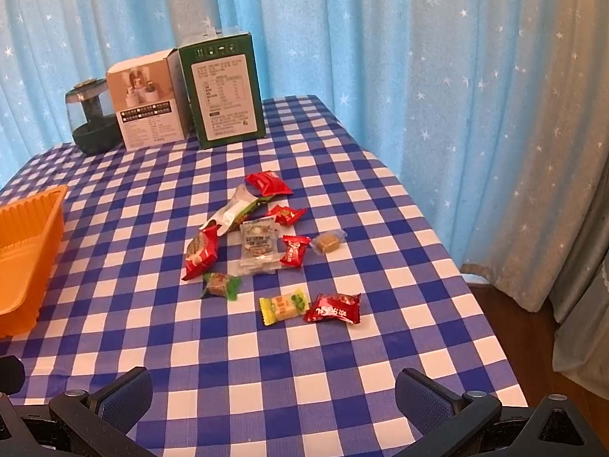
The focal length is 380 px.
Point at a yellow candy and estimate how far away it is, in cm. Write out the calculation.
Pixel: (283, 307)
Edge pixels: (261, 312), (309, 300)
Span in pixels = sqrt((309 - 261)^2 + (312 - 300)^2) = 49 px
True span ≈ 4.8 cm
Depth = focal length * true span / span in pixels = 380 * 4.8 / 49 = 37.2 cm
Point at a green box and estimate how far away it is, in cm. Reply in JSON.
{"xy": [225, 91], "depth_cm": 59.7}
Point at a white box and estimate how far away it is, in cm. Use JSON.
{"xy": [148, 104], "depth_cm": 66.3}
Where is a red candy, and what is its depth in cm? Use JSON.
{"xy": [333, 309], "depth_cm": 34.6}
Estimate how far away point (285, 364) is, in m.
0.33
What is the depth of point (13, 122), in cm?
104.1
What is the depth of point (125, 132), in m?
0.70
